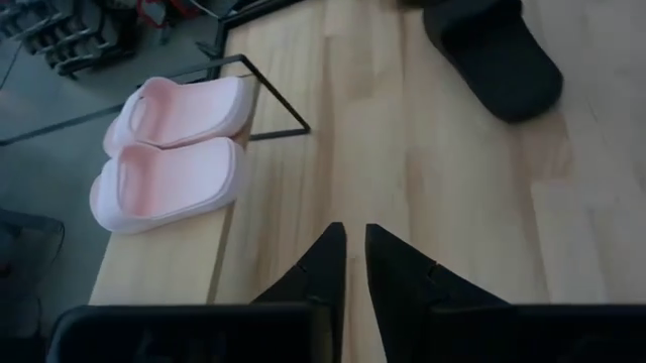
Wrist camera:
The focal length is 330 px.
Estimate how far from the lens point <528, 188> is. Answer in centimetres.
37.2 centimetres

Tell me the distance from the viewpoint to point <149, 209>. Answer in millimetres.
377 millimetres

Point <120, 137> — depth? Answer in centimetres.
40.2 centimetres

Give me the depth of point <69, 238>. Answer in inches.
85.4 inches

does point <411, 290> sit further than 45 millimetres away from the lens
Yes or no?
yes

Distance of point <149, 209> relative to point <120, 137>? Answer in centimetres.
10.3 centimetres

